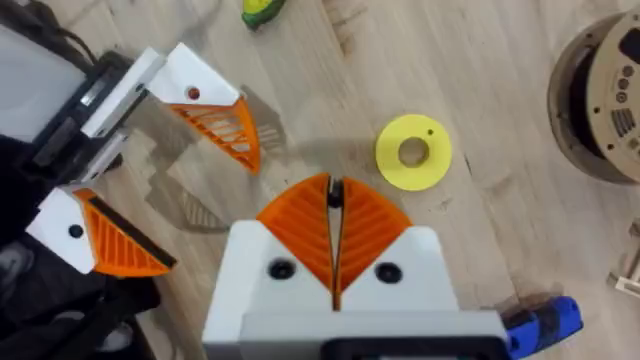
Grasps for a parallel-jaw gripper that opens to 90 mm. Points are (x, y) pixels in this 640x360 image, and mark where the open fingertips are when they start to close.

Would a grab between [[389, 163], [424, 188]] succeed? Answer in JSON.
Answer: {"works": false, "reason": "finger_hits_object"}

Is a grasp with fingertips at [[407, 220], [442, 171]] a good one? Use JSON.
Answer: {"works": false, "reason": "finger_hits_object"}

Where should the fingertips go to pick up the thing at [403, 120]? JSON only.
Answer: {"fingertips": [[403, 197], [409, 154]]}

